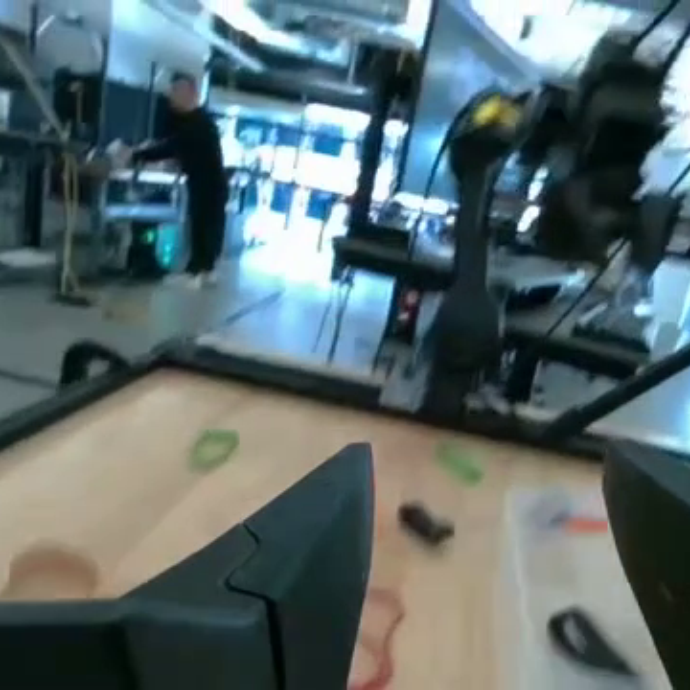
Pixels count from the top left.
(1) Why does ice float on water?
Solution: Ice is less dense than liquid water.
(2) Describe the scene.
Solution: A wooden work surface with a dark rim holds a few small scattered items, including green, black and reddish ones, with dark gripper fingers in the foreground. Behind it is a bright, busy workshop or lab with robotic arms and other equipment. A person in dark clothes stands in the background on the left.
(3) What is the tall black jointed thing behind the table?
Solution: A robotic arm
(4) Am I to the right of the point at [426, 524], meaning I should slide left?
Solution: yes
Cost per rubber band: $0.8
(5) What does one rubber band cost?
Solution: $0.8
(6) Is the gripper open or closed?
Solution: Open
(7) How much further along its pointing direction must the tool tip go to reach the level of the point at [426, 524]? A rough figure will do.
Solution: 345 millimeters
